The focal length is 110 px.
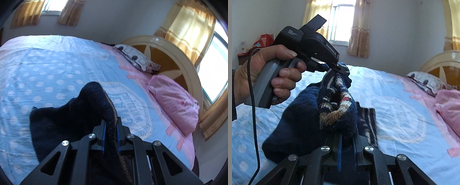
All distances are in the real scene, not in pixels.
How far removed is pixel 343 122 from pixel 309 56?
4.73 inches

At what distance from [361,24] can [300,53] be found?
2.131 m

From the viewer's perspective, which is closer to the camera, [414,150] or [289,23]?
[414,150]

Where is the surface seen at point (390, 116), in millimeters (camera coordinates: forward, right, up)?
(378, 172, -89)

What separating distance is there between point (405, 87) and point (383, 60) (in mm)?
1457

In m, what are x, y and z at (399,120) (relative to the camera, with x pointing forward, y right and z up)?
(0.358, 0.203, -0.101)

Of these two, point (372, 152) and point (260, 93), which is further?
point (260, 93)

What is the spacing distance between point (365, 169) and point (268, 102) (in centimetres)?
13.6

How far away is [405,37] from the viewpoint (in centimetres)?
185.5

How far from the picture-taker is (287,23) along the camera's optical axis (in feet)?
6.472

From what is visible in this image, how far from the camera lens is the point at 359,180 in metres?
0.142

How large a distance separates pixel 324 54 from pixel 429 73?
5.272 feet

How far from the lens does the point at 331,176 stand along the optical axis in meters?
0.146

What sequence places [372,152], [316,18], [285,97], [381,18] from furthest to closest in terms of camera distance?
1. [381,18]
2. [316,18]
3. [285,97]
4. [372,152]

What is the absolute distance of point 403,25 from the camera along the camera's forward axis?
5.810 feet

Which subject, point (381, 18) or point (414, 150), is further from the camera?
point (381, 18)

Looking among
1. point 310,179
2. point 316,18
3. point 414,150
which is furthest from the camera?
point 414,150

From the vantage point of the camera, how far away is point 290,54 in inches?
5.10

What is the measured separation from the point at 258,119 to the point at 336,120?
0.304 m

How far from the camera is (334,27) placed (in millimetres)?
2012

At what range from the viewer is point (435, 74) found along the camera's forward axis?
3.336 feet

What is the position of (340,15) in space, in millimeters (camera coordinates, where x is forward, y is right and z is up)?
(1918, -120, 1695)

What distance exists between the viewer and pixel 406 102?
1.713 ft
